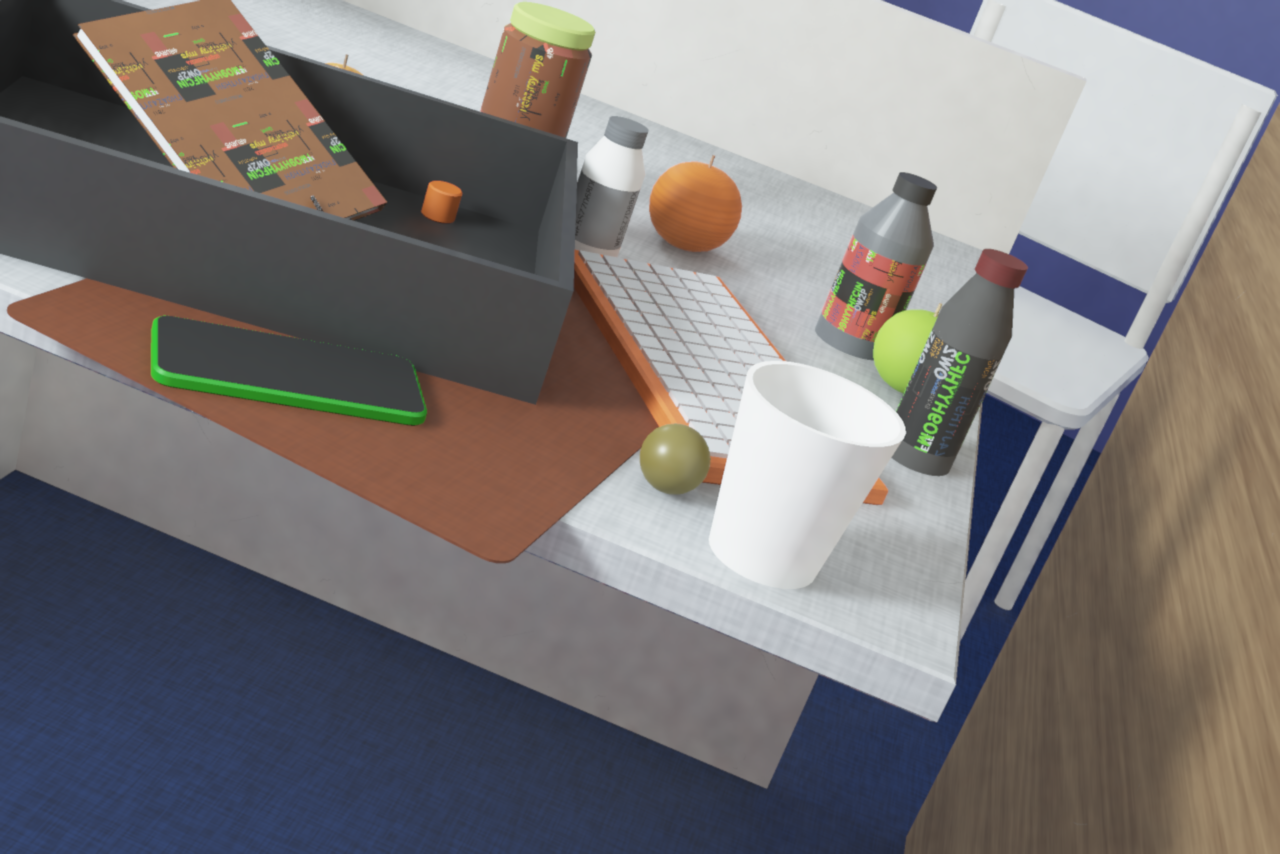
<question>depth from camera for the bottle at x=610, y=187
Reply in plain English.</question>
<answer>Estimated at 1.15 m.</answer>
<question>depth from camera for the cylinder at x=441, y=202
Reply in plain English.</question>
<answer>Estimated at 1.14 m.</answer>
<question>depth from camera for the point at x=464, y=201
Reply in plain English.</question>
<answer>Estimated at 1.18 m.</answer>
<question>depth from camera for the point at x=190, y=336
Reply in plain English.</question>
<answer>Estimated at 0.86 m.</answer>
